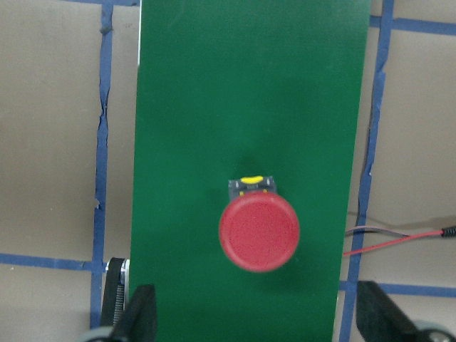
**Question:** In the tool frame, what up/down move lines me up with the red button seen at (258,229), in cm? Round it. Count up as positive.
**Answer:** 3

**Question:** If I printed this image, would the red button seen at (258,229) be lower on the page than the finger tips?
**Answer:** no

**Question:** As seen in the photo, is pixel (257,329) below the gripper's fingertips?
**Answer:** yes

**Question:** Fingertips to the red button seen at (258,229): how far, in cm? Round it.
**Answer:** 3

